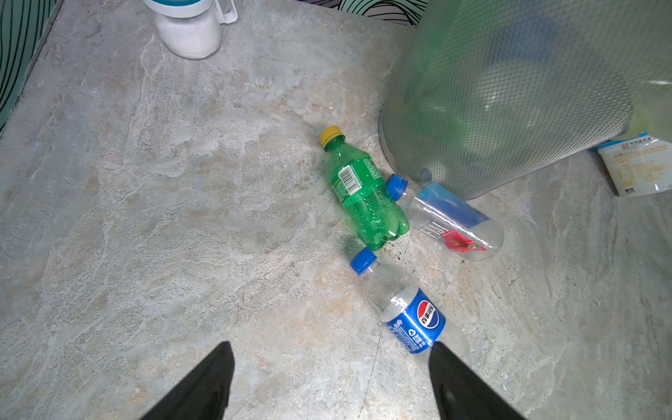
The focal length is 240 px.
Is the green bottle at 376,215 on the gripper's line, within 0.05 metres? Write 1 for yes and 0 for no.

0

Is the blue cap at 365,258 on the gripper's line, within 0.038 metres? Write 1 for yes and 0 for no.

0

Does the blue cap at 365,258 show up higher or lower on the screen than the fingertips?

higher

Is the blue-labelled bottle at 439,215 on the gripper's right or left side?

right

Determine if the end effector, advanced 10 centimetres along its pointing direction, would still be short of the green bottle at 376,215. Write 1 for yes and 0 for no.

1

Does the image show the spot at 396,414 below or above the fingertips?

below

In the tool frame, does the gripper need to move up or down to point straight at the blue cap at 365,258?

down

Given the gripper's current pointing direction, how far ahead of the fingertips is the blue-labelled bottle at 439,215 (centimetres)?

20.0 centimetres

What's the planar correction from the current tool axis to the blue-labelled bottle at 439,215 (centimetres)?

right: 13.9 centimetres; down: 4.3 centimetres

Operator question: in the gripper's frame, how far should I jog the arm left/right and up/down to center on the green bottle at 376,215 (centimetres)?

right: 5.6 centimetres; down: 3.5 centimetres

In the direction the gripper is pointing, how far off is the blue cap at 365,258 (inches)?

6.4 inches

